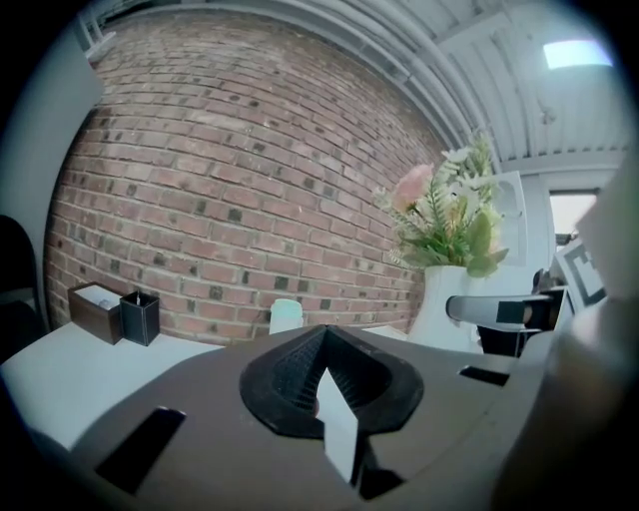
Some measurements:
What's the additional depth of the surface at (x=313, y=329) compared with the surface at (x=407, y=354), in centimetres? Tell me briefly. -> 3.8 centimetres behind.
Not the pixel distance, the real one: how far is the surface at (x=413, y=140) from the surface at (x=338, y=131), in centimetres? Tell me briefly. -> ~67.2 centimetres
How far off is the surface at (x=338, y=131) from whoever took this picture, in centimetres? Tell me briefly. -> Roughly 53.6 centimetres from the viewpoint.
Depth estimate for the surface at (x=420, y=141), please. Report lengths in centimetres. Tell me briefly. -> Roughly 84.2 centimetres.
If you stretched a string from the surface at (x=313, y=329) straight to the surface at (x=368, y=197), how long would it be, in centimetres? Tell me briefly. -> approx 63.9 centimetres
